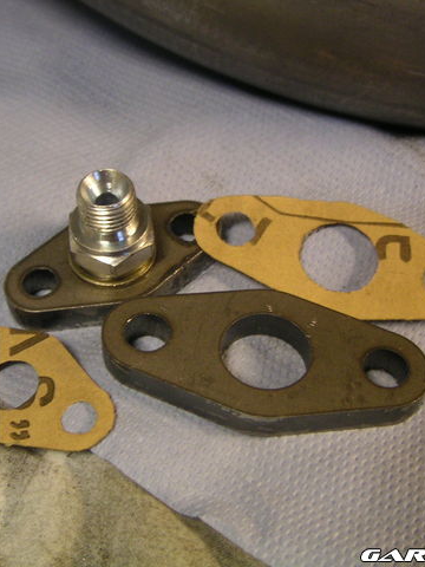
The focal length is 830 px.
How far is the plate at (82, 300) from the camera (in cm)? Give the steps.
Opposite edges: (5, 298), (199, 246)
Actual size ~ 4.8 cm
Size in pixels = sqrt((199 - 5)**2 + (298 - 246)**2) = 201 px
Depth = focal length * actual size / size in pixels = 830 * 4.8 / 201 = 19.8 cm
